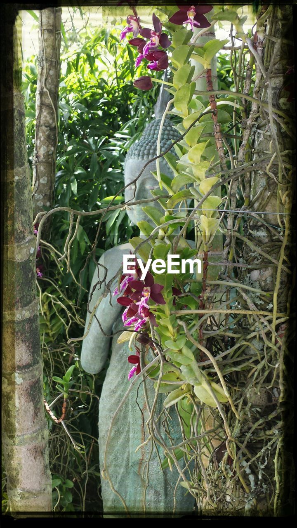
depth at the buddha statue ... 159 cm
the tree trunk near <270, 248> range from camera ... 147 cm
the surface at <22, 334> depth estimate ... 155 cm
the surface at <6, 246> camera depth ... 154 cm
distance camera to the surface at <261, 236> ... 147 cm
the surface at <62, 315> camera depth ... 159 cm
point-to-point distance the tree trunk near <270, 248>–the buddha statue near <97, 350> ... 43 cm
